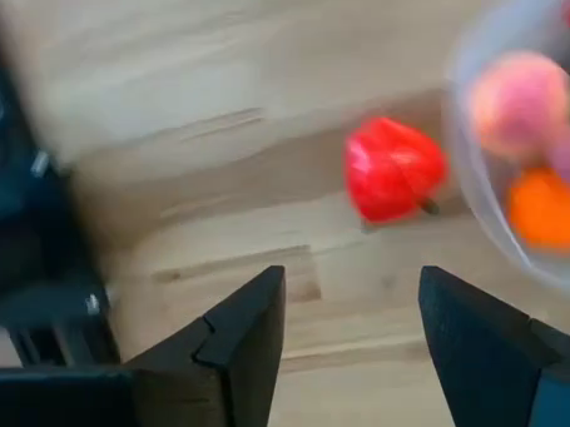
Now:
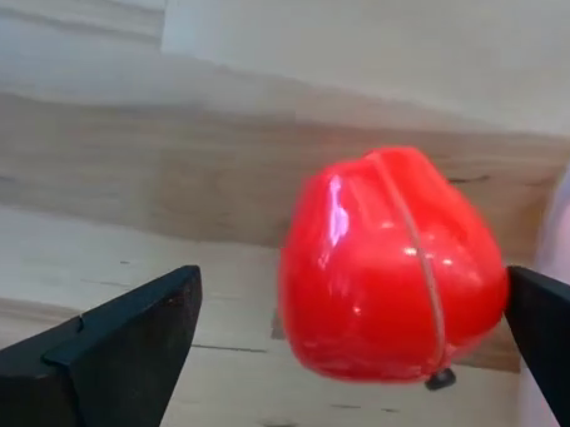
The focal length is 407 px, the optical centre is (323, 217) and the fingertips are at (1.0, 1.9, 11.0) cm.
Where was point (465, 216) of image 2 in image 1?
[410, 140]
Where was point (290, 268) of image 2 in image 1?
[348, 185]
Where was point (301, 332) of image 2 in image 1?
[359, 207]
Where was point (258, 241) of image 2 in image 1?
[340, 188]
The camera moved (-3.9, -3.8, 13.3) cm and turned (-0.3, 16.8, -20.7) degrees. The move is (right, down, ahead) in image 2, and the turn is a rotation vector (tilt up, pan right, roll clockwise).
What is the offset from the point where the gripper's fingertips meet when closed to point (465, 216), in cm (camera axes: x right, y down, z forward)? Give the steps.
In image 1: (410, 140)
Lens distortion: small
Corrected for the turn = (410, 140) rotated by (0.3, -16.8, 20.7) degrees = (313, 154)
Parallax in x = 313 - 465 = -152 px
Pixels from centre = 313 - 323 = -10 px
Depth = (focal length * move right - pixels from centre * move ahead) / parallax = (407 * (-3.9) - (-10) * 13.3) / (-152) = (-1587.3 - (-133)) / (-152) = -1454.3 / (-152) = 9.6 cm
Right of the camera = (x - centre x) * depth / focal length = (465 - 323) * 9.6 / 407 = 3.3 cm
Down from the camera = (y - centre y) * depth / focal length = (216 - 217) * 9.6 / 407 = 0.0 cm
Offset = (right, down, depth) - fingertips = (3.3, 0.0, 9.6) - (1.0, 1.9, 11.0) = (2.3, -1.9, -1.4) cm
Between the fingers? no
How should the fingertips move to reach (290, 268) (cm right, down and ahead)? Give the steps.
In image 1: (348, 185)
Lens distortion: small
Corrected for the turn = (348, 185) rotated by (0.3, -16.8, 20.7) degrees = (240, 172)
Parallax in y = 172 - 268 = -96 px
Pixels from centre = 172 - 217 = -45 px
Depth = (focal length * move down - pixels from centre * move ahead) / parallax = (407 * (-3.8) - (-45) * 13.3) / (-96) = (-1546.6 - (-598.5)) / (-96) = -948.1 / (-96) = 9.9 cm
Right of the camera = (x - centre x) * depth / focal length = (290 - 323) * 9.9 / 407 = -0.8 cm
Down from the camera = (y - centre y) * depth / focal length = (268 - 217) * 9.9 / 407 = 1.2 cm
Offset = (right, down, depth) - fingertips = (-0.8, 1.2, 9.9) - (1.0, 1.9, 11.0) = (-1.8, -0.7, -1.1) cm
Between the fingers? yes
